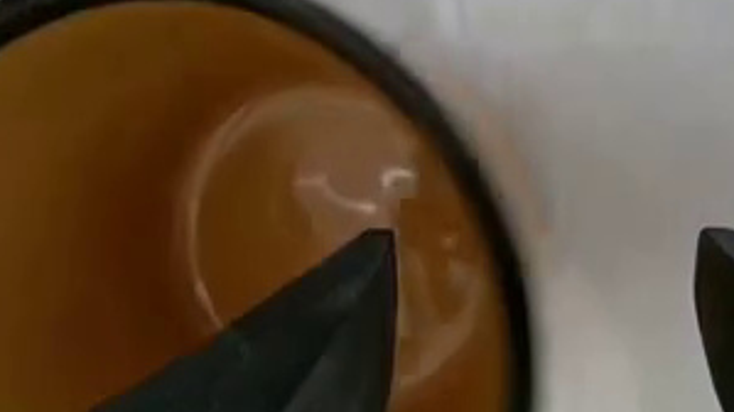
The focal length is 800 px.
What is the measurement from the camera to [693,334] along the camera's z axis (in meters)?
0.189

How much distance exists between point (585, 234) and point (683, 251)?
0.080 ft

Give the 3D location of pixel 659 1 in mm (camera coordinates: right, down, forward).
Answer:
(70, -49, 181)

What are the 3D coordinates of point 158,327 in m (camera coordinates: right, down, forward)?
(-0.050, 0.029, 0.206)

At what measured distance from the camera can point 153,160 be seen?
19.5 cm

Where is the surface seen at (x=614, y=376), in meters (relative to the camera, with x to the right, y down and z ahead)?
(0.062, 0.043, 0.196)

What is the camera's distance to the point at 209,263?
0.217 metres

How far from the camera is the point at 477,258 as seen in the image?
7.81 inches

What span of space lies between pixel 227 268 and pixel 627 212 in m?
0.104

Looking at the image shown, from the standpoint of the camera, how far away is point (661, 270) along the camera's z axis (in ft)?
0.622

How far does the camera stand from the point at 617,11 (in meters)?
0.184

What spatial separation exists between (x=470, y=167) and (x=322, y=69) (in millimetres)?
43

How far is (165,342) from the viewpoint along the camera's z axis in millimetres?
206

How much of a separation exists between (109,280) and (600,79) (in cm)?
12.4

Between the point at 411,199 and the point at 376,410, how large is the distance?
0.109 metres

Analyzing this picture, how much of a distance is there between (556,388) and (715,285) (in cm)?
10.7

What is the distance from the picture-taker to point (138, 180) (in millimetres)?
194

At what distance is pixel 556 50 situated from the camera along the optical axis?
18.9cm
